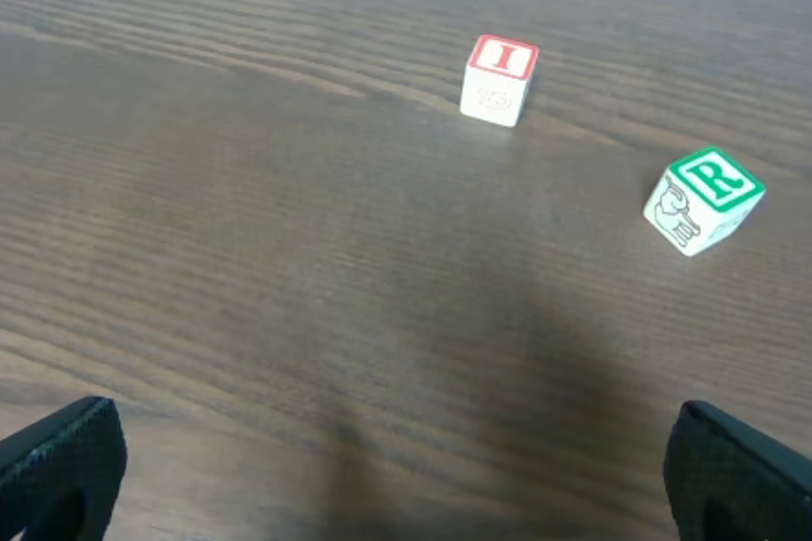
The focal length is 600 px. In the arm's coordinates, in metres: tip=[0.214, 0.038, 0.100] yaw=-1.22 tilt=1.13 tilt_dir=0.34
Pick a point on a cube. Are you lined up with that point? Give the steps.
Cube: pixel (708, 192)
Going straight down, the gripper lands: below the picture
Gap right in the picture: about 0.132 m
Gap up in the picture: about 0.128 m
Picture right, in the arm's axes = (cos(yaw), sin(yaw)) = (cos(-1.22), sin(-1.22)) = (0.344, -0.939)
Picture up, in the arm's axes = (-sin(yaw), cos(yaw)) = (0.939, 0.344)
Move = gap right * picture right + gap up * picture up = 0.132 * (0.344, -0.939) + 0.128 * (0.939, 0.344) = (0.166, -0.080) m
Target = tip + move = (0.214, 0.038) + (0.166, -0.080) = (0.380, -0.042) m
Distance to move = sqrt(0.166^2 + (-0.080)^2) = 0.184 m
Lined up (within 0.02 m)? 0.184 >= 0.02, so no
